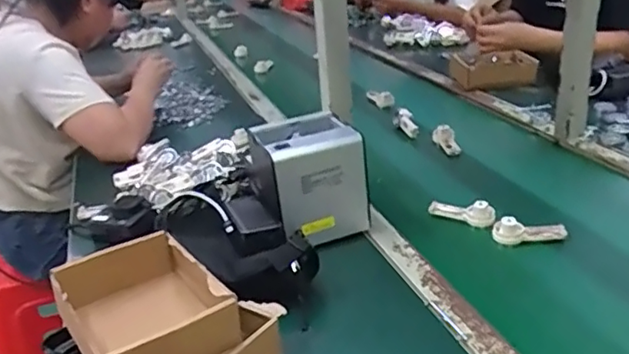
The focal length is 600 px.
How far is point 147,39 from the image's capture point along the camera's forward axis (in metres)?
2.618

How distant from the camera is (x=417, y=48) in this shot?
6.572 ft

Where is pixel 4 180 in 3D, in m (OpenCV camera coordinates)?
(-0.605, 0.007, 1.171)

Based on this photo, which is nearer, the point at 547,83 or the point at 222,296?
the point at 222,296

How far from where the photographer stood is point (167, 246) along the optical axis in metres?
0.675

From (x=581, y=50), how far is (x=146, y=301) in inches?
32.66

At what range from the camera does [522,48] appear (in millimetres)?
1522

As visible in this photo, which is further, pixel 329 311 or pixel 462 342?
pixel 329 311

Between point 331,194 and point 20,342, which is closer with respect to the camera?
point 331,194

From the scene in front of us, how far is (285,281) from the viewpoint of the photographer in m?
0.688

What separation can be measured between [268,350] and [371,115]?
849 mm

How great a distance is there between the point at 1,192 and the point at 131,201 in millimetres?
424

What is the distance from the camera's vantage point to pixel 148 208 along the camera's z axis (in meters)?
0.926

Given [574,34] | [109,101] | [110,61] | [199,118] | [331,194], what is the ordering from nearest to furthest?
[331,194], [574,34], [109,101], [199,118], [110,61]

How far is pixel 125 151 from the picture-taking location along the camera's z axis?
138.1cm

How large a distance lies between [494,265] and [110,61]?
6.724ft

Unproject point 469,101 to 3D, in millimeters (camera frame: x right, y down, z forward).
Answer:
(367, -180, 1422)

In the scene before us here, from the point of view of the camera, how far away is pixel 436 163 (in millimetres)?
1125

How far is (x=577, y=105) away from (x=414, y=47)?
0.983m

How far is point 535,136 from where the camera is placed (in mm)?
1181

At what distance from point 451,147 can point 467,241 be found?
1.076 ft

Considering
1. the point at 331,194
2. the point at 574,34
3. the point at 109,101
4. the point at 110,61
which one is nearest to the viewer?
the point at 331,194

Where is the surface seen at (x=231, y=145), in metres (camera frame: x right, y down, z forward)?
(-0.156, -0.060, 1.129)
